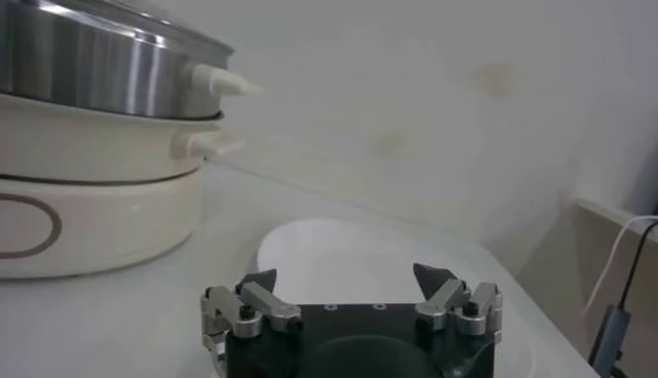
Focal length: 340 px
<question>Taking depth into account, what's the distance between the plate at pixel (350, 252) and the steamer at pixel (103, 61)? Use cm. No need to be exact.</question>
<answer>35 centimetres</answer>
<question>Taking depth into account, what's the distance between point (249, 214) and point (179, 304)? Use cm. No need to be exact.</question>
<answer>24 centimetres</answer>
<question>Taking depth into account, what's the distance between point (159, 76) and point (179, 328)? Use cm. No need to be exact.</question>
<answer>20 centimetres</answer>
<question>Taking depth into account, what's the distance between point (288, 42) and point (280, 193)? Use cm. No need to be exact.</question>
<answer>30 centimetres</answer>
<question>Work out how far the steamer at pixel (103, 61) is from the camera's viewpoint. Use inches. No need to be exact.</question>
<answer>9 inches</answer>
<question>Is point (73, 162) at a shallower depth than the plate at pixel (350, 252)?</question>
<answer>yes</answer>
